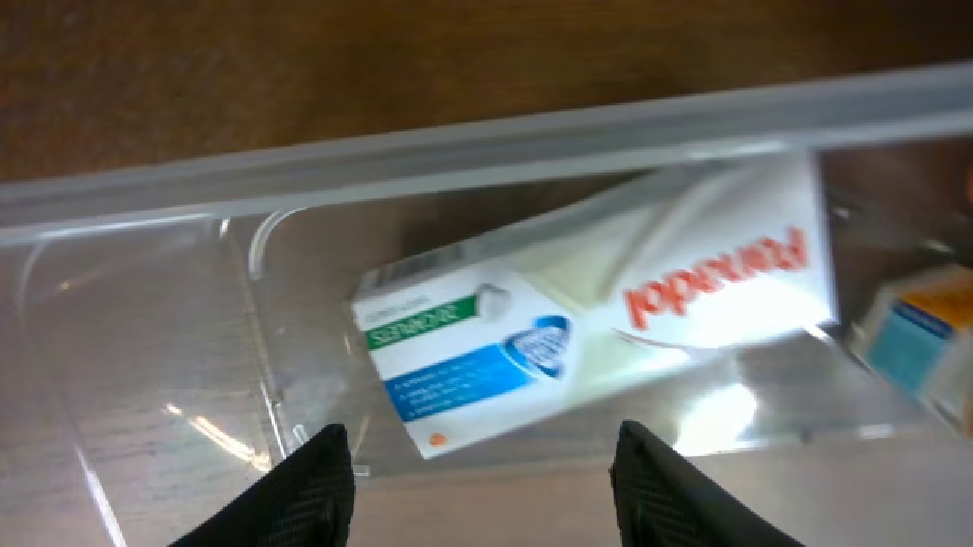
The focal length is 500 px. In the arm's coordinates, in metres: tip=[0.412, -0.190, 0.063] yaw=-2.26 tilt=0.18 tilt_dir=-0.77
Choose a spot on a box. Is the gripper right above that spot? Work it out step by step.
Box: pixel (569, 306)
Spot straight below the gripper: (482, 363)
Error right in the image ≈ 0.023 m
Error up in the image ≈ 0.016 m
Image right, in the arm's axes = (cos(yaw), sin(yaw)) = (cos(-2.26), sin(-2.26)) = (-0.636, -0.772)
Image up, in the arm's axes = (-sin(yaw), cos(yaw)) = (0.772, -0.636)
Move = error right × image right + error up × image up = 0.023 × (-0.636, -0.772) + 0.016 × (0.772, -0.636) = (-0.002, -0.028) m
New position = tip + move = (0.412, -0.190) + (-0.002, -0.028) = (0.410, -0.218) m
Length of the move = √((-0.002)² + (-0.028)²) = 0.028 m
Lined up (within 0.02 m)? 0.028 ≥ 0.02, so no
